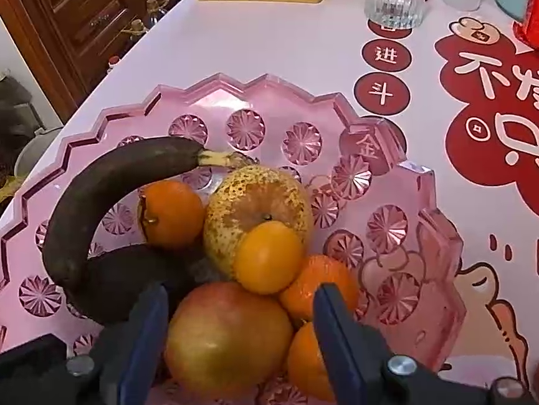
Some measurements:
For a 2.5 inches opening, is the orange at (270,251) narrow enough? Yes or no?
Yes
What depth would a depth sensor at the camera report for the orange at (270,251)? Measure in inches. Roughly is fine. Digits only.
7
